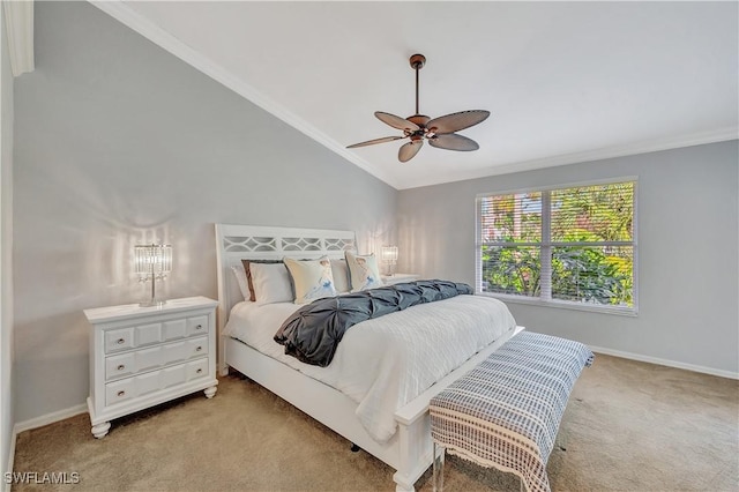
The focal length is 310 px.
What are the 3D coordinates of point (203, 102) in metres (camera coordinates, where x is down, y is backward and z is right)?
(-1.47, -3.20, -1.69)

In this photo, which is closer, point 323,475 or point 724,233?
point 323,475

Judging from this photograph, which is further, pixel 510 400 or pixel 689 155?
pixel 689 155

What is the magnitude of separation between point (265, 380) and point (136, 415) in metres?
0.97

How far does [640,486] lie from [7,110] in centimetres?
411

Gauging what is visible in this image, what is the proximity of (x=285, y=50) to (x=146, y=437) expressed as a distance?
3.24 m

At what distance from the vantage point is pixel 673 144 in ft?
10.8

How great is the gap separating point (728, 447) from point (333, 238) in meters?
3.98

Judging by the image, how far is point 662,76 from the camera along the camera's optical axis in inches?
99.1

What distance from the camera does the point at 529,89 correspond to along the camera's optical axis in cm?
285

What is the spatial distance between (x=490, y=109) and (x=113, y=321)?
3.71 meters

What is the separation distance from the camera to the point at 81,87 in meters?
2.49

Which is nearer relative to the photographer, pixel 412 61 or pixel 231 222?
pixel 412 61

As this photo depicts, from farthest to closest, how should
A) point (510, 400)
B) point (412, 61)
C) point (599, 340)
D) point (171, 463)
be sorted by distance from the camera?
point (599, 340), point (412, 61), point (171, 463), point (510, 400)

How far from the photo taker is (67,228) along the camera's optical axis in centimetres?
243

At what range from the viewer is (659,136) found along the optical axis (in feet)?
10.8

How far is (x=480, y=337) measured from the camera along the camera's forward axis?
8.01 feet

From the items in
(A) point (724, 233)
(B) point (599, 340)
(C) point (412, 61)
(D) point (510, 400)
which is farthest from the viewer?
(B) point (599, 340)

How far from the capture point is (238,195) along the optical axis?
348 centimetres

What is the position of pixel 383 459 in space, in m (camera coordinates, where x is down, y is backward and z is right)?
(1.18, -1.74, 0.08)

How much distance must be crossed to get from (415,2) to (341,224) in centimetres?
294

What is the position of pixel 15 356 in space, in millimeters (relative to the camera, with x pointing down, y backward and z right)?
(777, -2211, -2493)

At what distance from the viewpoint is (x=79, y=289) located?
8.16 ft
